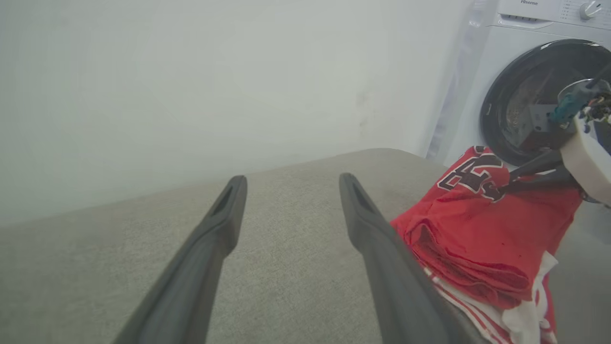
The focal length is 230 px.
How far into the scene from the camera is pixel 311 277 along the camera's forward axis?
0.777 ft

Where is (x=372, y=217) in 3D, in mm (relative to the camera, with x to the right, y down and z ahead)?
(22, 18, 79)

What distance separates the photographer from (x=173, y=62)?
0.461 m

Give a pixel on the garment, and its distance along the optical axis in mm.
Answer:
(477, 239), 264 mm

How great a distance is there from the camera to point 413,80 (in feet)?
2.980

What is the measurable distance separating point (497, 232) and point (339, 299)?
20.6 cm

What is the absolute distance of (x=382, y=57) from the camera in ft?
2.536

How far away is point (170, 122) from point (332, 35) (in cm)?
47.6

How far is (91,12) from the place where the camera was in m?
0.369

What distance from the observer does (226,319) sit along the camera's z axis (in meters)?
0.191

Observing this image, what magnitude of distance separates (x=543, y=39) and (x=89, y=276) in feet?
4.876

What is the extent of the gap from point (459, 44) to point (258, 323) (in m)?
1.248

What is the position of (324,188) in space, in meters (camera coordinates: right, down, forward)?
(0.032, 0.042, 0.405)

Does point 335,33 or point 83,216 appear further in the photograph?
point 335,33

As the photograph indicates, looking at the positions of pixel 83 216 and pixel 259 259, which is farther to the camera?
pixel 83 216

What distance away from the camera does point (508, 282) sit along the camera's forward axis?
214 mm

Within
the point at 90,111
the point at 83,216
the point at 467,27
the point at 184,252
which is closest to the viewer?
the point at 184,252

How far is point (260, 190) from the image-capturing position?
0.387 m

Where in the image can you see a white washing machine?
(534,96)
